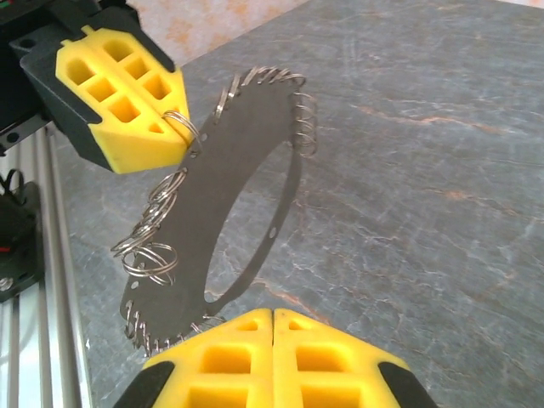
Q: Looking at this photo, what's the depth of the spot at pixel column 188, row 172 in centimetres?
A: 15.4
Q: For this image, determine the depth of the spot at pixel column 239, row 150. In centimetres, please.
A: 17.6
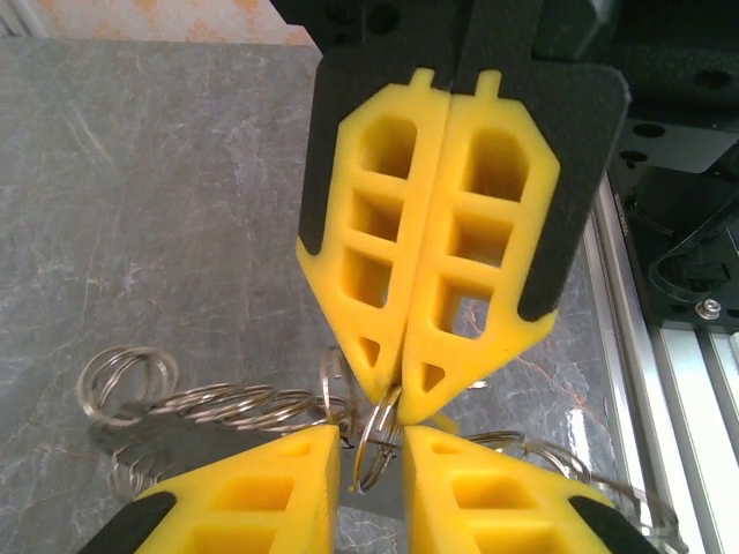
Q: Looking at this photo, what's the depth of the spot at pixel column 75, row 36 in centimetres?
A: 64.4
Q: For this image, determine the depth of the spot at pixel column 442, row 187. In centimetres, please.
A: 7.8
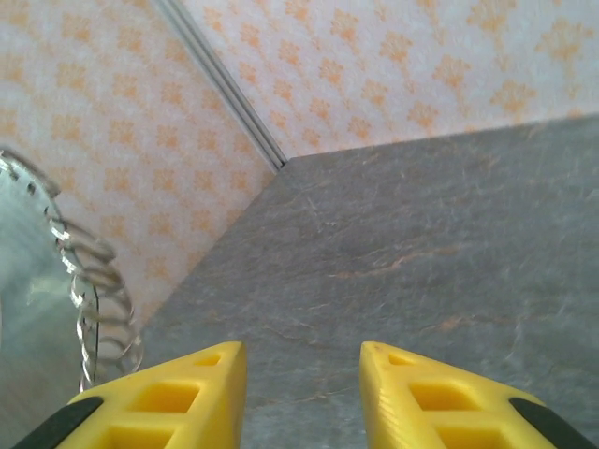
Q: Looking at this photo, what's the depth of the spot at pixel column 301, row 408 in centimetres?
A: 37.9
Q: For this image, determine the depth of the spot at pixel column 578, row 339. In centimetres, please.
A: 29.1
